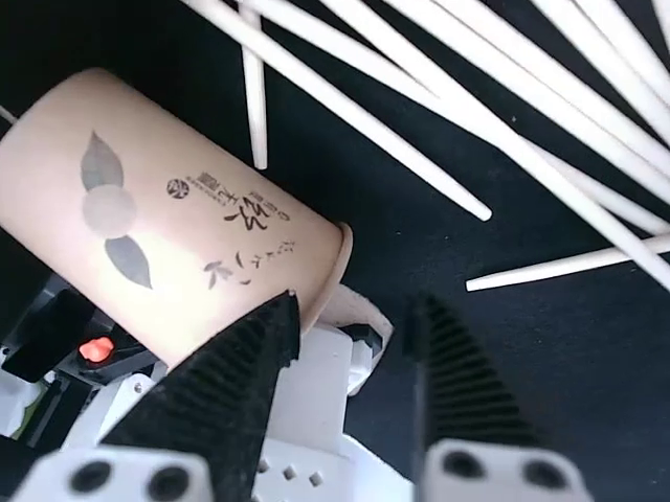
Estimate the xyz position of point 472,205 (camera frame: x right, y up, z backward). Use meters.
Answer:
(0.048, 0.013, -0.160)

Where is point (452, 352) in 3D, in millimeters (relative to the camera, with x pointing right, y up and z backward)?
(27, -24, -106)

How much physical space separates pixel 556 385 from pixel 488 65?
183 mm

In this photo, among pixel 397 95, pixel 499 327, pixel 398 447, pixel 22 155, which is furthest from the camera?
pixel 398 447

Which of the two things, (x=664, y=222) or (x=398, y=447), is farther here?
(x=398, y=447)

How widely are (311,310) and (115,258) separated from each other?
0.052 meters

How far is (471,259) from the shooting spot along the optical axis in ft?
0.604

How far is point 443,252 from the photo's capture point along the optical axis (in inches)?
7.22

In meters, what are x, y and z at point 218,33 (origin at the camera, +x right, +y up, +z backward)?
(-0.031, 0.059, -0.133)

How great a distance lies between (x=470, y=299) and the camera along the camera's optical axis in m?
0.202

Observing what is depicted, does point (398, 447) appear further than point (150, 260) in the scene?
Yes

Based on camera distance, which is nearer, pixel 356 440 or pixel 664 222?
pixel 664 222

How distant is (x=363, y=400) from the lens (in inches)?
11.15

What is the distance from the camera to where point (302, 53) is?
13.4 cm

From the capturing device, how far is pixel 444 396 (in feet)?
0.307

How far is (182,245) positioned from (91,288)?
27mm

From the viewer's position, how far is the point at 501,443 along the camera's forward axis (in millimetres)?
82

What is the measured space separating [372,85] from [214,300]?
0.246 feet

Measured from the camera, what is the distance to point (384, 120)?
145 millimetres

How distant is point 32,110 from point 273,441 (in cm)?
10.9

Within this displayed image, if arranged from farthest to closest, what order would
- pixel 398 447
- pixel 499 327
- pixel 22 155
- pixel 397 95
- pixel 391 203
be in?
pixel 398 447
pixel 499 327
pixel 391 203
pixel 397 95
pixel 22 155

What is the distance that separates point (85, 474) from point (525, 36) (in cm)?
13.3

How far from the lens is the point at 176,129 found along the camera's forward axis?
130mm
